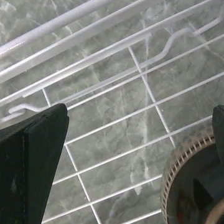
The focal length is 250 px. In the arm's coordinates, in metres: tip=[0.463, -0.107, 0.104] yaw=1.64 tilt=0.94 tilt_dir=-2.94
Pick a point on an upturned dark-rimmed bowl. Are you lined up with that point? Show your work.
Upturned dark-rimmed bowl: pixel (194, 188)
Going straight down, the gripper lands at: (163, 101)
Error right in the image ≈ 0.031 m
Error up in the image ≈ -0.051 m
Image right, in the arm's axes = (cos(yaw), sin(yaw)) = (cos(1.64), sin(1.64)) = (-0.069, 0.998)
Image up, in the arm's axes = (-sin(yaw), cos(yaw)) = (-0.998, -0.069)
Move = error right · image right + error up · image up = 0.031 · (-0.069, 0.998) + (-0.051) · (-0.998, -0.069) = (0.049, 0.034) m
New position = tip + move = (0.463, -0.107) + (0.049, 0.034) = (0.512, -0.073) m
Length of the move = √(0.049² + 0.034²) = 0.060 m
Lined up (within 0.02 m)? 0.060 ≥ 0.02, so no
